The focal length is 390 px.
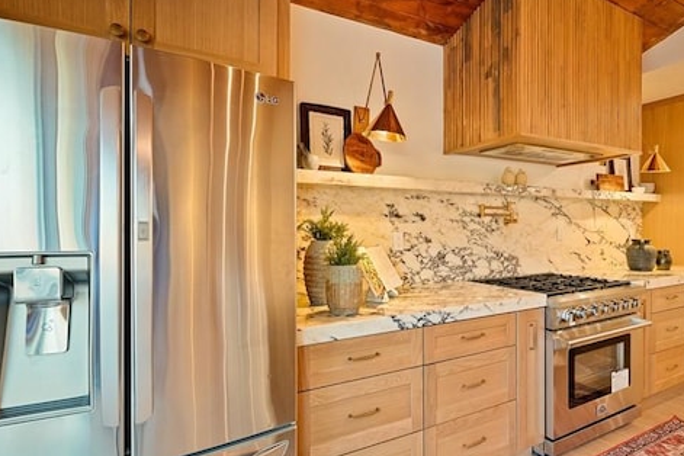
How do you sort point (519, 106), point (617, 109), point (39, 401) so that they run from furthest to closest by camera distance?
point (617, 109)
point (519, 106)
point (39, 401)

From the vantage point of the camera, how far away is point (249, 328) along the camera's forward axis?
1.20 metres

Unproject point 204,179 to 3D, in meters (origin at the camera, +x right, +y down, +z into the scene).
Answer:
(-0.39, -0.14, 1.13)

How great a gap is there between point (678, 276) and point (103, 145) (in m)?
3.60

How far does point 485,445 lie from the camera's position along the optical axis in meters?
1.86

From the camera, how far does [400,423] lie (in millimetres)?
1629

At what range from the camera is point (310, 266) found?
186 centimetres

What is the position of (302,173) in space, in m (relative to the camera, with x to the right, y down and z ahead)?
(-0.19, -0.26, 1.94)

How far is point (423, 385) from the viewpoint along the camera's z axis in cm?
168

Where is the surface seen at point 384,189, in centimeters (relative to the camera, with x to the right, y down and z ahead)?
(25, -22, 234)

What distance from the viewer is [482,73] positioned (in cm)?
237

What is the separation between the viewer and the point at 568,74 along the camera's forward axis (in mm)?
2356

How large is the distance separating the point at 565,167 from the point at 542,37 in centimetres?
127

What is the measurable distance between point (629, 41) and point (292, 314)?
2937 millimetres

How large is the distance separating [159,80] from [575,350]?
7.62 feet

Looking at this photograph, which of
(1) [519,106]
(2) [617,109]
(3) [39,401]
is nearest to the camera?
(3) [39,401]

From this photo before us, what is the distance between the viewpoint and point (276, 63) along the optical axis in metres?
1.47

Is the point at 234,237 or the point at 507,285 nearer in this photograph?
the point at 234,237

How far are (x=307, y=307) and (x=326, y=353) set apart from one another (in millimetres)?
413

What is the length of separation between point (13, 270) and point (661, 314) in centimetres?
353

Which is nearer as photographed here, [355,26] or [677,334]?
[355,26]

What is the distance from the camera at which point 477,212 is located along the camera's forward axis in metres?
2.65

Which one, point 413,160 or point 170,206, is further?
point 413,160
